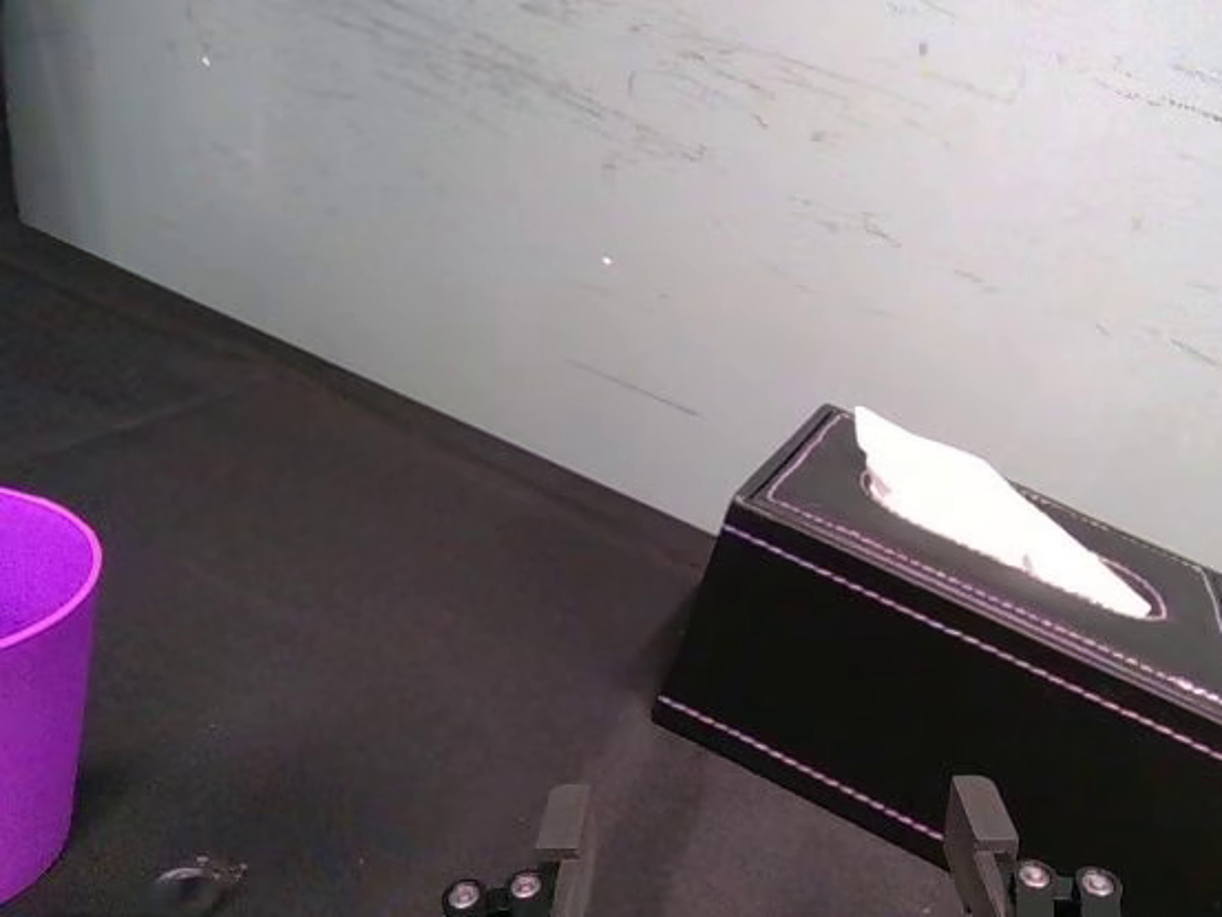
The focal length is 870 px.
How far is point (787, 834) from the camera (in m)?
0.29
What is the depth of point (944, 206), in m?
0.59
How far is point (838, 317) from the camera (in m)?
0.64
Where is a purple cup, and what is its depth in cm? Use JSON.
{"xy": [34, 666], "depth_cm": 16.4}
